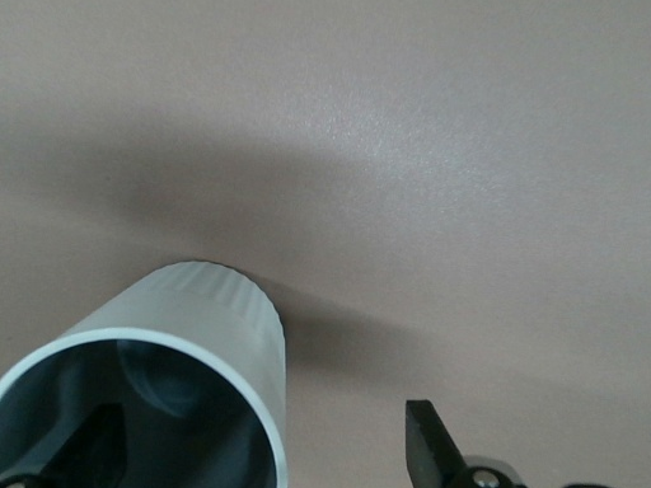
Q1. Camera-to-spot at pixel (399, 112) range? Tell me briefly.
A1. 202 mm.

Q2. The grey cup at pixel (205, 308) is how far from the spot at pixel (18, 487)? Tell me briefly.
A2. Around 67 mm.

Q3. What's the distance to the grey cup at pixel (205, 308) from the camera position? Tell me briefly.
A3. About 154 mm from the camera.

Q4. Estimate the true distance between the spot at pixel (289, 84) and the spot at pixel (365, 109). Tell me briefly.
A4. That's roughly 33 mm.

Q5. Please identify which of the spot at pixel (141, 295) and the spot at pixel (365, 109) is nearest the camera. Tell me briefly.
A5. The nearer one is the spot at pixel (141, 295).

